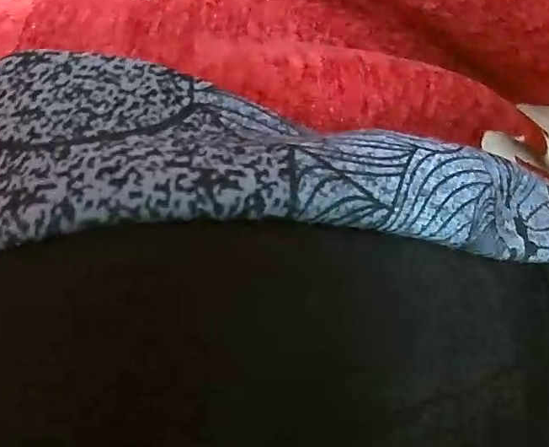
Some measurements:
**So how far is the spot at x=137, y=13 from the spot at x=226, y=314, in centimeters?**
13.4cm

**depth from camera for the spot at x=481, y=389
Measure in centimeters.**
11.9cm

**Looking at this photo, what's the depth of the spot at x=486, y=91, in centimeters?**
24.0cm

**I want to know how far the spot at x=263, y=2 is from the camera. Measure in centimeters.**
21.7cm

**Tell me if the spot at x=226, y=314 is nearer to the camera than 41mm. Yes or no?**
no

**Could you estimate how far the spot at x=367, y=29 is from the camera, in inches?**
8.7in

